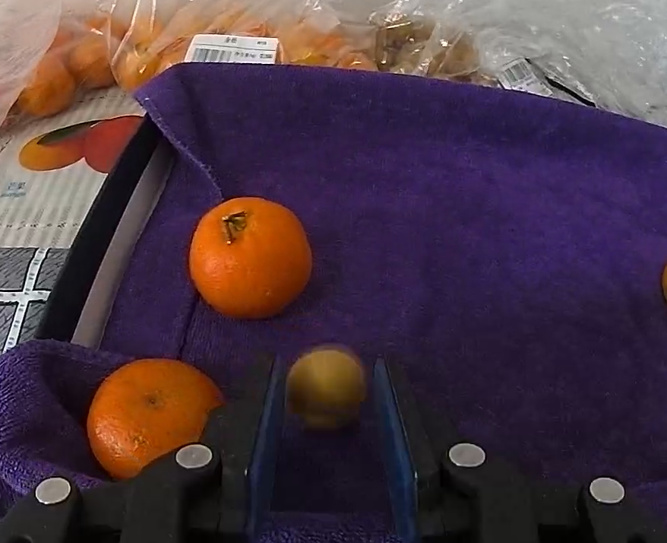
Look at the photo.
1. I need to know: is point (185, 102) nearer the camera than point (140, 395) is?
no
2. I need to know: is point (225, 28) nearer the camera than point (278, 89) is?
no
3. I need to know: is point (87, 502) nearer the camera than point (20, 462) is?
yes
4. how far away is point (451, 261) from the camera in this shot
18.7 cm
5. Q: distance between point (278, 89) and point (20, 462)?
19.2 cm
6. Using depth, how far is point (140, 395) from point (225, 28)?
22.6 cm
